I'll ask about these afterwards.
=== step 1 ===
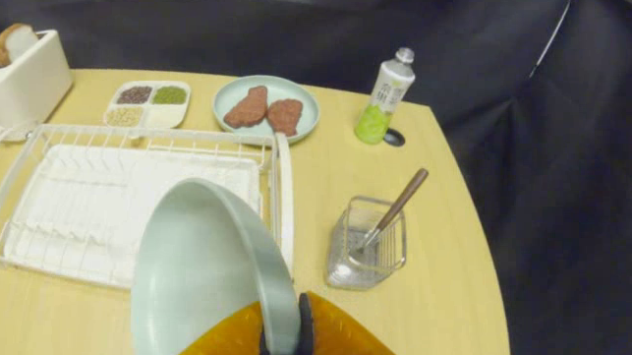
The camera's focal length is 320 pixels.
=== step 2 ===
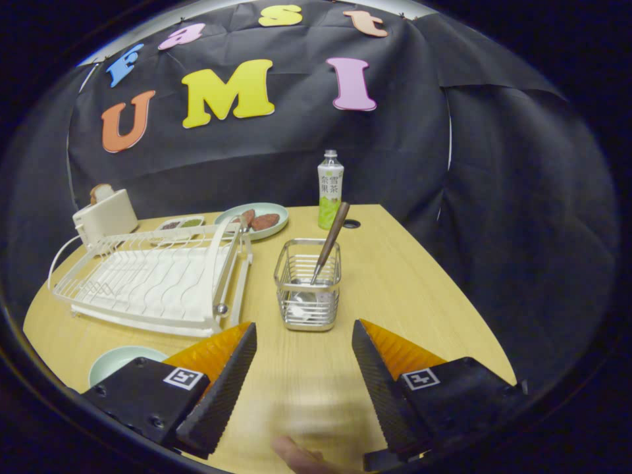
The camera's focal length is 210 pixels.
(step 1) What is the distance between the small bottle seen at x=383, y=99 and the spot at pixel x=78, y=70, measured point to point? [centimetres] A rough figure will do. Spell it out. Seventy-seven centimetres
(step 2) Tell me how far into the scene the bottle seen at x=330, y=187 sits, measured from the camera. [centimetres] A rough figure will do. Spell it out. Forty-seven centimetres
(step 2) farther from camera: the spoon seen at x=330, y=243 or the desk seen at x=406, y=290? The desk
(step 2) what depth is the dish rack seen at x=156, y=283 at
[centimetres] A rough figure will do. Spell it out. Thirty-two centimetres
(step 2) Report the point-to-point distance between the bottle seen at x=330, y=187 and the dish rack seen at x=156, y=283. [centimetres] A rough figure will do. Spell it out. Forty-four centimetres
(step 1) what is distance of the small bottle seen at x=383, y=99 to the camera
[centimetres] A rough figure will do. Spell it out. Fifty-three centimetres
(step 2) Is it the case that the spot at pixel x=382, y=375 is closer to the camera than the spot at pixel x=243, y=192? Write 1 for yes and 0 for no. 1
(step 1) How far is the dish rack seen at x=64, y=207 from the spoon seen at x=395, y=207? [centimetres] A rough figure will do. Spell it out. Forty-eight centimetres
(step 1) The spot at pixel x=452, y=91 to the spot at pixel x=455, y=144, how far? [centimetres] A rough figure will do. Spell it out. Twenty-four centimetres
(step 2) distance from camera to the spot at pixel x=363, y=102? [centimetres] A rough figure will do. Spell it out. Sixty-one centimetres
